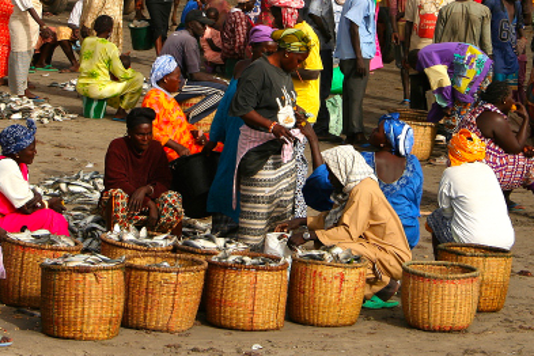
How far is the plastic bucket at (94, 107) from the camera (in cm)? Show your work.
Edges: (82, 106), (106, 106)
Physical size ≈ 26.8 cm
Size in pixels = 106 − 82 = 24 px
Focal length ≈ 2040 px
Depth = focal length × physical size / size in pixels = 2040 × 26.8 / 24 = 2278.0 cm
